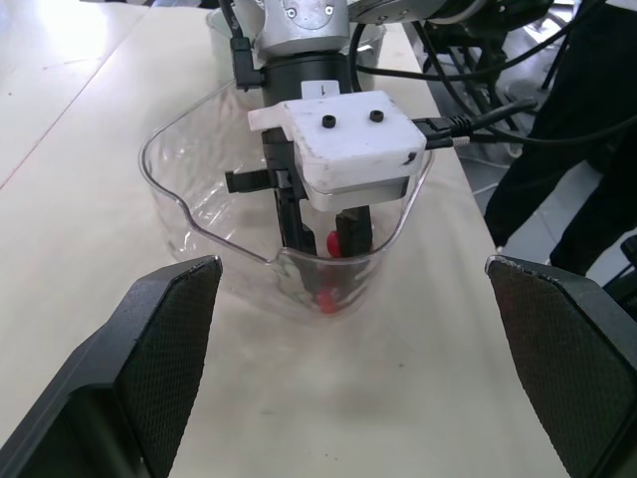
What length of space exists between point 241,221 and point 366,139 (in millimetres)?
170

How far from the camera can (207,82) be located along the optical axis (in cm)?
45.1

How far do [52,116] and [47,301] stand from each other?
9.44 inches

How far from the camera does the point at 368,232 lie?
0.769 feet

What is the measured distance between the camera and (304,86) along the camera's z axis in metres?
0.199

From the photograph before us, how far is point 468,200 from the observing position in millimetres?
339

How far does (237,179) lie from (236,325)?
0.306 ft

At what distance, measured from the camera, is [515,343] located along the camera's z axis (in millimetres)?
89

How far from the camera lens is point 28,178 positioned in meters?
0.321

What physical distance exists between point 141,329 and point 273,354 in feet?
0.559

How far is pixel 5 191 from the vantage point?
1.013 feet

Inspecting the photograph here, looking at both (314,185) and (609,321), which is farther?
(314,185)

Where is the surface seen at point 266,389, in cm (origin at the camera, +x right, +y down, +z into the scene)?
(-2.9, 8.1, 21.2)

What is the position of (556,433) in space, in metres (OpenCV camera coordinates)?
(0.044, 0.036, 0.073)

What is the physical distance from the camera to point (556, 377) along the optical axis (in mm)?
73

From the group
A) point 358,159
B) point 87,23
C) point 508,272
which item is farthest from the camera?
point 87,23

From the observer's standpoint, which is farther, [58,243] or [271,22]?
[58,243]

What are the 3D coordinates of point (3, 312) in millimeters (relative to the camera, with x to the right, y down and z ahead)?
(-192, 44, 235)

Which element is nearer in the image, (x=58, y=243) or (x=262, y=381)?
(x=262, y=381)

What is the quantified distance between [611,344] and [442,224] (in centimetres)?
26.0

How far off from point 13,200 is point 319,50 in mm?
270

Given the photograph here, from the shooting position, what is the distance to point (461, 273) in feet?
0.916

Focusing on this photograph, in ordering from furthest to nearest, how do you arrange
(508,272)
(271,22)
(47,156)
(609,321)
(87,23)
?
(87,23) > (47,156) > (271,22) > (508,272) > (609,321)
